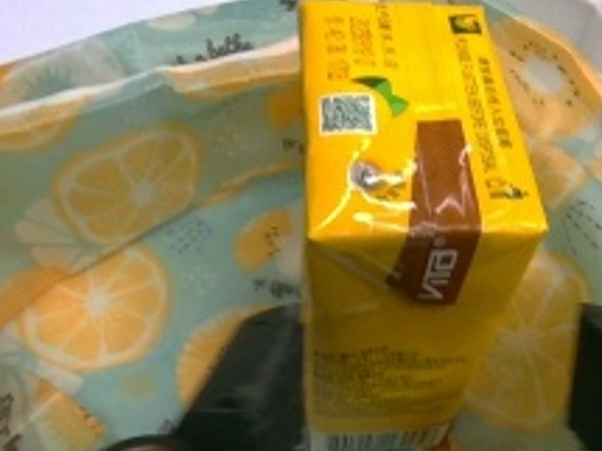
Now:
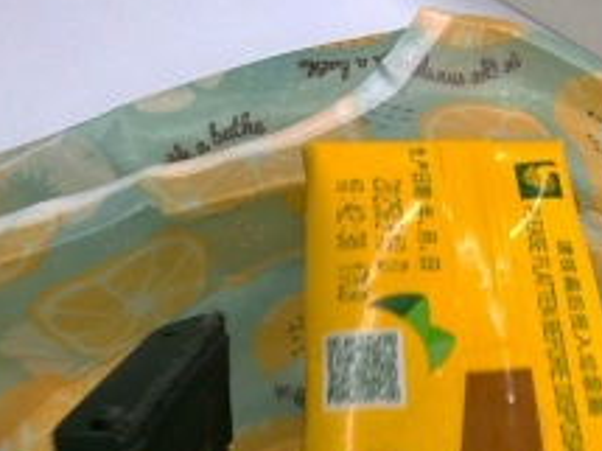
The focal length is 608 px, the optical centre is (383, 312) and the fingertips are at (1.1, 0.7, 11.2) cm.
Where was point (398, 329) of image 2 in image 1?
[370, 94]
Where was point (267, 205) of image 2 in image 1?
[252, 115]
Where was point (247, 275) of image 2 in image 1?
[228, 193]
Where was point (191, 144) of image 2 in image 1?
[192, 56]
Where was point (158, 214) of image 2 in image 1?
[171, 92]
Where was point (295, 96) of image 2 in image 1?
[277, 25]
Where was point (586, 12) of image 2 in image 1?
[512, 0]
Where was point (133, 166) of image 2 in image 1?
[143, 69]
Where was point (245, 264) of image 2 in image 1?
[228, 177]
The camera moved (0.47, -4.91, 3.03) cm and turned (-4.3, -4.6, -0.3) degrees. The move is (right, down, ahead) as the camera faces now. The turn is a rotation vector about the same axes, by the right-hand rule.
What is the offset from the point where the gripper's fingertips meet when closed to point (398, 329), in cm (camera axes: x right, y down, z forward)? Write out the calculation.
Match in image 1: (370, 94)
Lens distortion: small
Without the rotation = (370, 94) rotated by (4.3, 4.6, 0.3) degrees = (421, 41)
Shift in y = 41 - 329 = -288 px
Pixels from centre = 41 - 312 = -271 px
Depth = (focal length * move down - pixels from centre * move ahead) / shift = (608 * (-4.91) - (-271) * 3.03) / (-288) = (-2985.28 - (-821.13)) / (-288) = -2164.15 / (-288) = 7.5 cm
Right of the camera = (x - centre x) * depth / focal length = (398 - 383) * 7.5 / 608 = 0.2 cm
Down from the camera = (y - centre y) * depth / focal length = (329 - 312) * 7.5 / 608 = 0.2 cm
Offset = (right, down, depth) - fingertips = (0.2, 0.2, 7.5) - (1.1, 0.7, 11.2) = (-0.9, -0.5, -3.7) cm
Between the fingers? maybe
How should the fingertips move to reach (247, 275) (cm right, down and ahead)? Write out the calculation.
Match in image 1: (228, 193)
Lens distortion: small
Without the rotation = (228, 193) rotated by (4.3, 4.6, 0.3) degrees = (278, 147)
Shift in y = 147 - 275 = -128 px
Pixels from centre = 147 - 312 = -165 px
Depth = (focal length * move down - pixels from centre * move ahead) / shift = (608 * (-4.91) - (-165) * 3.03) / (-128) = (-2985.28 - (-499.95)) / (-128) = -2485.33 / (-128) = 19.4 cm
Right of the camera = (x - centre x) * depth / focal length = (247 - 383) * 19.4 / 608 = -4.3 cm
Down from the camera = (y - centre y) * depth / focal length = (275 - 312) * 19.4 / 608 = -1.2 cm
Offset = (right, down, depth) - fingertips = (-4.3, -1.2, 19.4) - (1.1, 0.7, 11.2) = (-5.4, -1.9, 8.2) cm
Between the fingers? no
